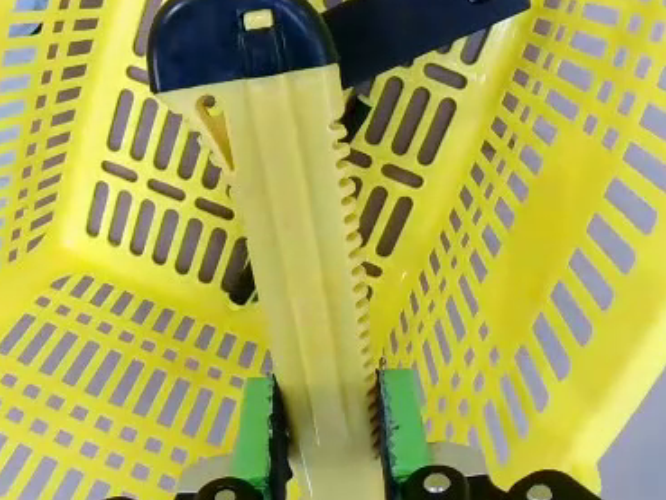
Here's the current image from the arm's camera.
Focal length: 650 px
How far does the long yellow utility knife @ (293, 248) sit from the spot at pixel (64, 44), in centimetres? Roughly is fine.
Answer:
20 cm
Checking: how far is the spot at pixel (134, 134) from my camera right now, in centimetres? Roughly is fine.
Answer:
32 cm
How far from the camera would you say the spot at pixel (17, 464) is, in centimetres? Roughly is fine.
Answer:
24 cm
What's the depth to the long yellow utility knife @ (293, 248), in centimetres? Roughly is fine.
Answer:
12 cm
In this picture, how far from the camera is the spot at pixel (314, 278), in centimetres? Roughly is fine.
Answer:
13 cm
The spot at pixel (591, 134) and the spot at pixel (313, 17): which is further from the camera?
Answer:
The spot at pixel (591, 134)
